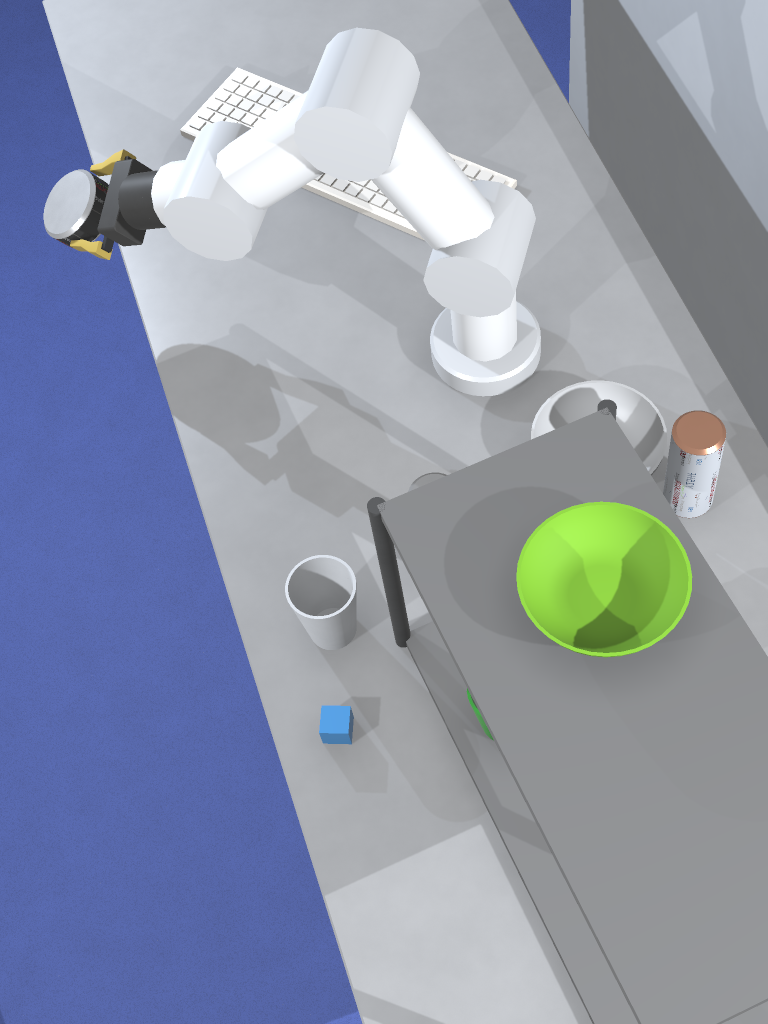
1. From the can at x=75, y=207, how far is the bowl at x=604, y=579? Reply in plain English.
approx 0.78 metres
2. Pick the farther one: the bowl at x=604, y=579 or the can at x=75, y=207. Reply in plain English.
The can is further away.
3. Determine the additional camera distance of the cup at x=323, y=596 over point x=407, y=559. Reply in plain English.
The cup at x=323, y=596 sits 0.27 metres further back.
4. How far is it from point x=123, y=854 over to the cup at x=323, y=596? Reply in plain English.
It comes to 0.96 metres.
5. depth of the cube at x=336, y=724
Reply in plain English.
I'd say 1.40 metres.
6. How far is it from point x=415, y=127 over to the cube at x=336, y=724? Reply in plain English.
I'd say 0.59 metres.
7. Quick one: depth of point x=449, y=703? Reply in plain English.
Around 1.41 metres.
